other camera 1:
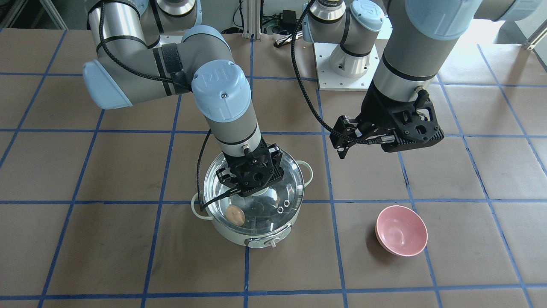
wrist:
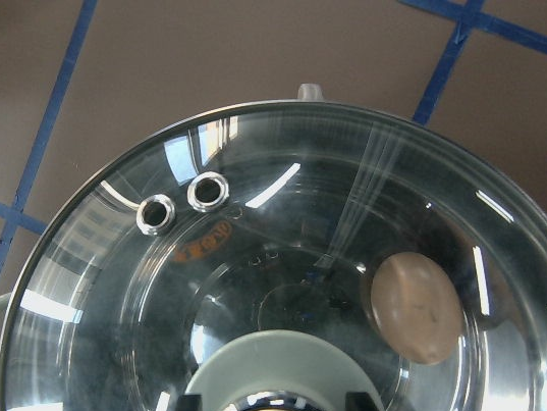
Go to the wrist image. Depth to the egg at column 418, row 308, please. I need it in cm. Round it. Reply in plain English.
The distance between the lens and the egg at column 418, row 308 is 23 centimetres.
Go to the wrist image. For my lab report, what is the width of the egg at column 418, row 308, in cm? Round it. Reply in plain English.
The physical width of the egg at column 418, row 308 comes out to 5 centimetres.
